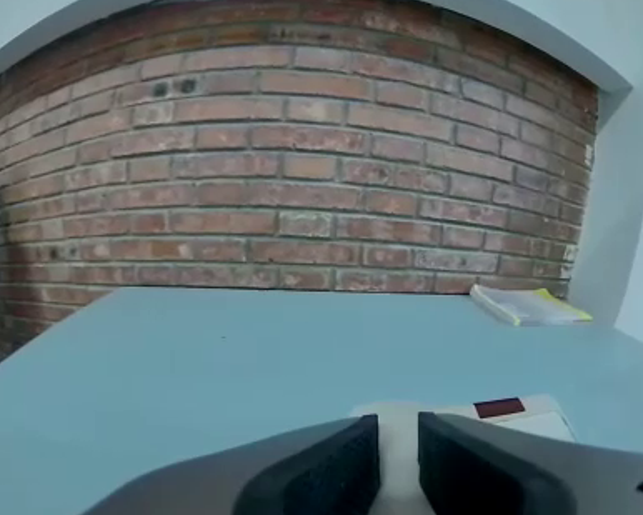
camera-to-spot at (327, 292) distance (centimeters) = 56
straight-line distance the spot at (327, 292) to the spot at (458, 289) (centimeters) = 32
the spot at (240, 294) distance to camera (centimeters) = 55
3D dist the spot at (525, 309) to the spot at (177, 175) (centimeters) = 81
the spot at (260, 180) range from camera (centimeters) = 53
